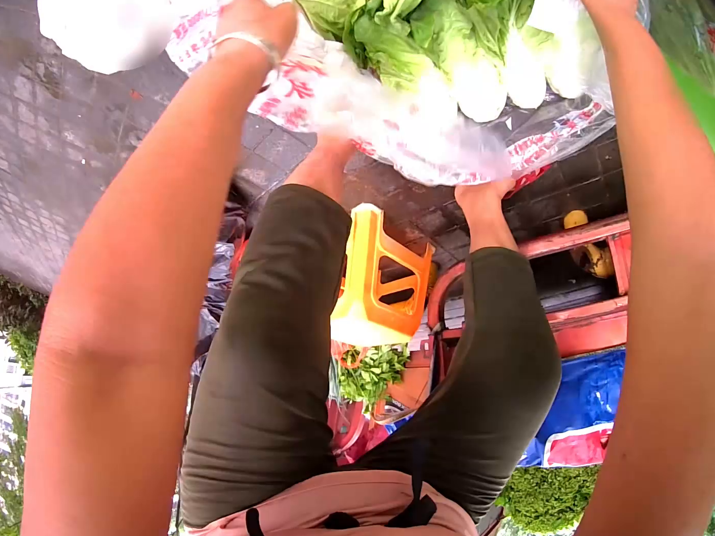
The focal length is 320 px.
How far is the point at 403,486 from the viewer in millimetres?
281

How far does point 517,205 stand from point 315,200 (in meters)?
0.556

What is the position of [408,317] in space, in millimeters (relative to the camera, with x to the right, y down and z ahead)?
(131, 124, 790)

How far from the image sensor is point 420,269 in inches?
34.00

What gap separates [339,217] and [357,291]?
34.6 centimetres

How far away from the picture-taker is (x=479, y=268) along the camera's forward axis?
0.452 metres

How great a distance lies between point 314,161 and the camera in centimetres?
42.9

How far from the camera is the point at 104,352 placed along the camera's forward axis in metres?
0.103

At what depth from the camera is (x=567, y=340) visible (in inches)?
20.63

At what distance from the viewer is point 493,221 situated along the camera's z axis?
0.524m

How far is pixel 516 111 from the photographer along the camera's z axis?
43.9 centimetres

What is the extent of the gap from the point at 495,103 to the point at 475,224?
224mm

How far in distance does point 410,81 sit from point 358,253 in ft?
1.424

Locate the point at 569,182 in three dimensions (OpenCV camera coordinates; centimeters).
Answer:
(49.8, -20.2, 59.2)

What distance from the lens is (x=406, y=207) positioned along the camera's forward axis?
77.2 centimetres

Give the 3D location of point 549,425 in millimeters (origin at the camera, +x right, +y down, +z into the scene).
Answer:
(386, 297, 477)

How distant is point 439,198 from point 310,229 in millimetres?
472

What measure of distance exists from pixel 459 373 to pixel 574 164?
545 millimetres
